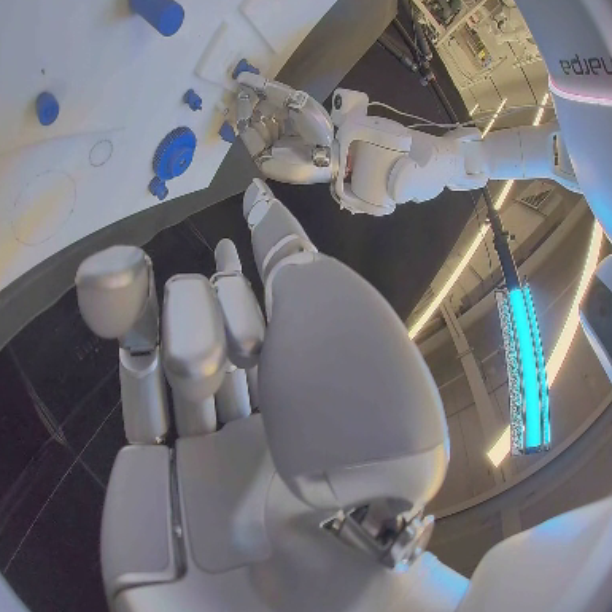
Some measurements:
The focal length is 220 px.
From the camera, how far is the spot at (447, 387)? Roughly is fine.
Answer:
That's 2.43 metres.
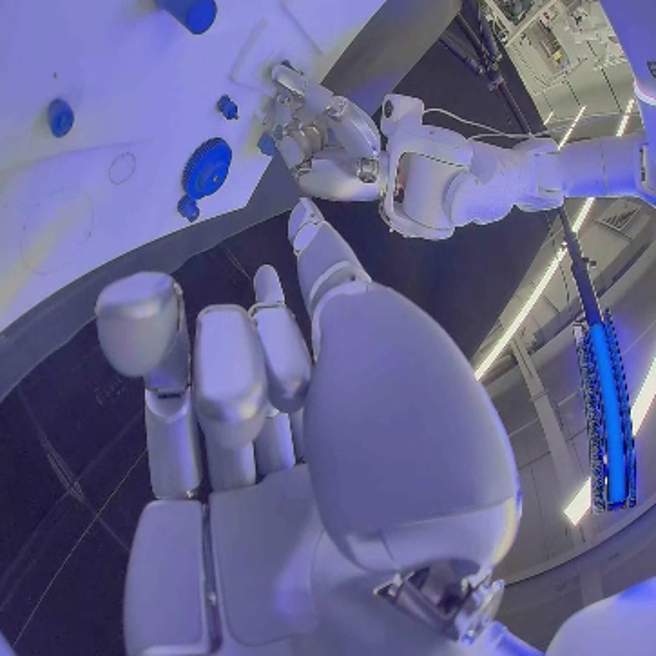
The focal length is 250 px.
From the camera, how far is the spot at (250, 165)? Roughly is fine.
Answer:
That's 0.31 metres.
